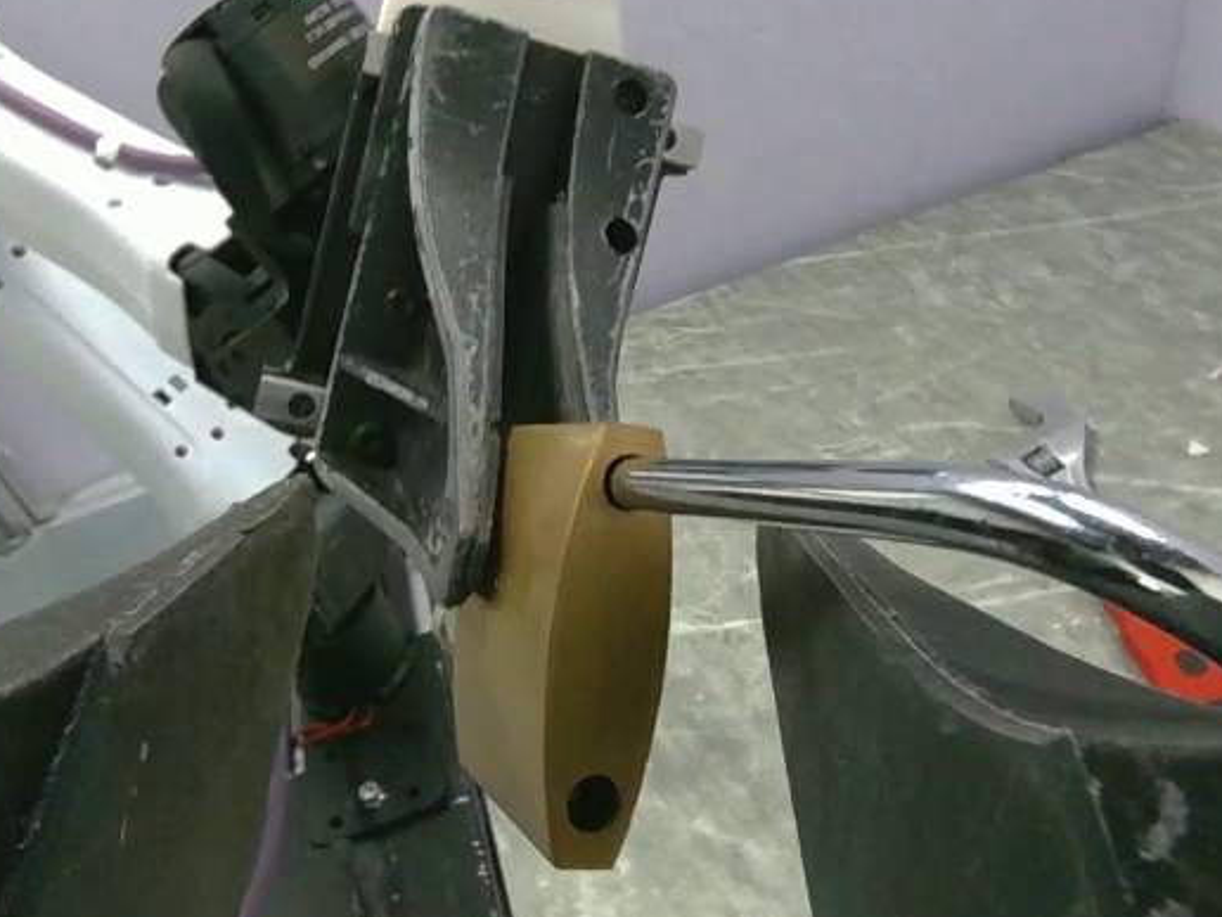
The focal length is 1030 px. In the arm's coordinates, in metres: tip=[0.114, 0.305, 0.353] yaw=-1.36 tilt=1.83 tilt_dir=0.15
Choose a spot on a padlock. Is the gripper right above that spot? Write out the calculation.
Padlock: pixel (569, 643)
Going straight down, the gripper lands at: (532, 508)
Offset right in the picture ≈ 0.004 m
Offset up in the picture ≈ -0.022 m
Picture right, in the arm's axes = (cos(yaw), sin(yaw)) = (cos(-1.36), sin(-1.36)) = (0.209, -0.978)
Picture up, in the arm's axes = (-sin(yaw), cos(yaw)) = (0.978, 0.209)
Move = offset right · picture right + offset up · picture up = 0.004 · (0.209, -0.978) + (-0.022) · (0.978, 0.209) = (-0.021, -0.009) m
Goal = tip + move = (0.114, 0.305) + (-0.021, -0.009) = (0.093, 0.296) m
Length of the move = √((-0.021)² + (-0.009)²) = 0.023 m
Lined up (within 0.02 m)? 0.023 ≥ 0.02, so no
